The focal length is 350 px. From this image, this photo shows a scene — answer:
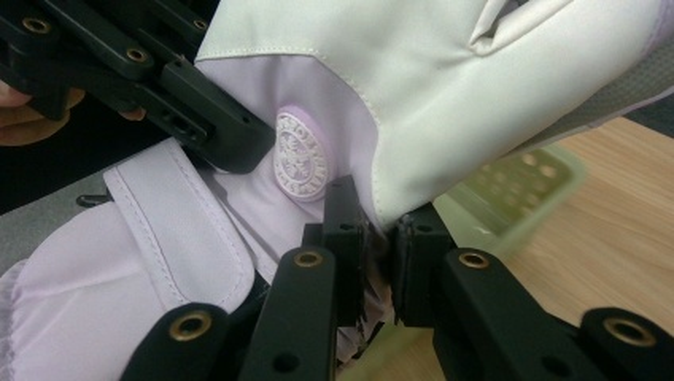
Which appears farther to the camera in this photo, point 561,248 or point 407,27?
point 561,248

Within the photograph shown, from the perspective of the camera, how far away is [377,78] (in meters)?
0.085

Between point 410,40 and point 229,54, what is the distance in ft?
0.162

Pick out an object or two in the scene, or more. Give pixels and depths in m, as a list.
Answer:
- round badge [299, 156]: 0.109 m

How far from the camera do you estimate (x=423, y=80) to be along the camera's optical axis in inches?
3.17

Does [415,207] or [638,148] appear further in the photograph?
[638,148]

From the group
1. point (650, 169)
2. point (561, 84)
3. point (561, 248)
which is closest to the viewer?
point (561, 84)

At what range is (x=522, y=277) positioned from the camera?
263 mm

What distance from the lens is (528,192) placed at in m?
0.264

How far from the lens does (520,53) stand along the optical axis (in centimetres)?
6.9

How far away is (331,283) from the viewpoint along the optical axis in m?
0.062

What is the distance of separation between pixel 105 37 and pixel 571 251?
31.9 cm

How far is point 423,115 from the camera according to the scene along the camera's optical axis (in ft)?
0.270

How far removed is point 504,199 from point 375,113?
0.239m

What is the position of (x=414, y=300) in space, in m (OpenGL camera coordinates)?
(0.019, -0.027, -0.084)

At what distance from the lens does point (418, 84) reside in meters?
0.081

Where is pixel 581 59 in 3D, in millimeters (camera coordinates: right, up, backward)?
(46, 25, -64)

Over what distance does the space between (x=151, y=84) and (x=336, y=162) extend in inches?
2.69
